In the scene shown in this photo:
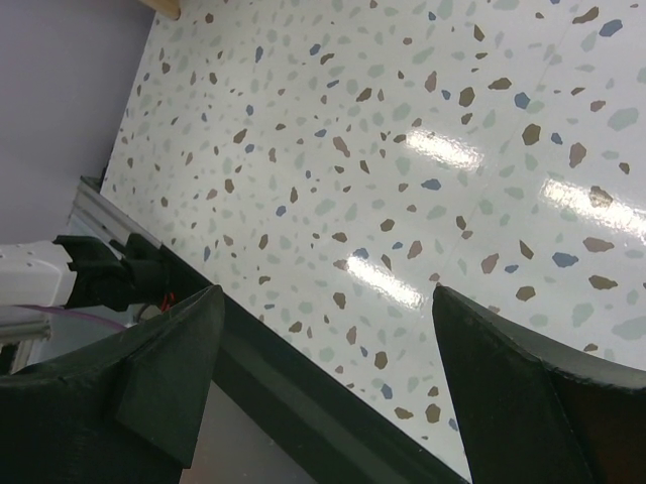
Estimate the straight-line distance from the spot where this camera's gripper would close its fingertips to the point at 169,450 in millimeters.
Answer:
72

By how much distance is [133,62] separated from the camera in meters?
0.688

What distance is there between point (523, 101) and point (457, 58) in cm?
7.8

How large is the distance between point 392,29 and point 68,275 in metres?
0.445

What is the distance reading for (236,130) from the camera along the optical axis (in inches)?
20.87

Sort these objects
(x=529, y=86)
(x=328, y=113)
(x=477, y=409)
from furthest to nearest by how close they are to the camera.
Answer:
1. (x=328, y=113)
2. (x=529, y=86)
3. (x=477, y=409)

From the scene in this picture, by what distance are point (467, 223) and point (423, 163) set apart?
7.5cm

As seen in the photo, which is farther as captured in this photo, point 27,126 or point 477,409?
point 27,126

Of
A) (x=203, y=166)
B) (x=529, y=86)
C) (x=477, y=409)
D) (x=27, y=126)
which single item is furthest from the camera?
(x=27, y=126)

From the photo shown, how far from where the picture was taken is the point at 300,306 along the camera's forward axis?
467 mm

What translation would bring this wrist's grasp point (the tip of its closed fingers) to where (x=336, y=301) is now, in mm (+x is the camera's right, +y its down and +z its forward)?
(8, 42, 293)

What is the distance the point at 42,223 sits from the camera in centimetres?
70.3

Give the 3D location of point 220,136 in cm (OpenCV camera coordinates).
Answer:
(-15.2, -15.3, 54.5)

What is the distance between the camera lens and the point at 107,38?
64.2cm

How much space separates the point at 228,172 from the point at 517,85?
0.357 meters

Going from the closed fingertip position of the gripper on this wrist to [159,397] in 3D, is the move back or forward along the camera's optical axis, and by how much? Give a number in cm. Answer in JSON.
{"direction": "back", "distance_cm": 5.7}

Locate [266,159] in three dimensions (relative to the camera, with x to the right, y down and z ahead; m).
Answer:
(-0.081, -0.111, 0.501)

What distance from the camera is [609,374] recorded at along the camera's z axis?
2.60 inches

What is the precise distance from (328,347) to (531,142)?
289 millimetres

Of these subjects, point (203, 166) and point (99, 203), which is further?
point (99, 203)

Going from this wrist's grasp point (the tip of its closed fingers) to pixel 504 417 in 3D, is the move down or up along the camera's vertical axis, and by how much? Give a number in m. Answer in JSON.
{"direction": "down", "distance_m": 0.020}

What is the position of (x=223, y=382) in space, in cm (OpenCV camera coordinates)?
(-14.1, 17.6, 51.9)

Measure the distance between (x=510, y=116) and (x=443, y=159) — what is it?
0.069 metres

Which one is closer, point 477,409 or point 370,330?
point 477,409

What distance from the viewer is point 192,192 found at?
0.570m

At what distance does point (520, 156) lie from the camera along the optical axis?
352 mm

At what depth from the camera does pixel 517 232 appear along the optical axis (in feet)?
1.152
